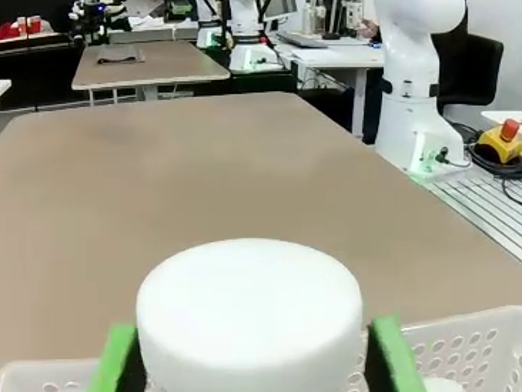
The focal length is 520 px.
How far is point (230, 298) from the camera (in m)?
0.118
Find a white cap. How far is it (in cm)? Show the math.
Position in the image: (248, 322)
Endpoints: (139, 327), (360, 327)
Span in the image = 360 - 139 = 221 px
True span ~ 5.0 cm
Depth = focal length * true span / span in the image = 520 * 5.0 / 221 = 11.8 cm
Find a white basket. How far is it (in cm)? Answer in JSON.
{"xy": [508, 361], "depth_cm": 26.9}
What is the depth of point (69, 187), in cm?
62.8
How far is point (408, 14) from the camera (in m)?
0.864
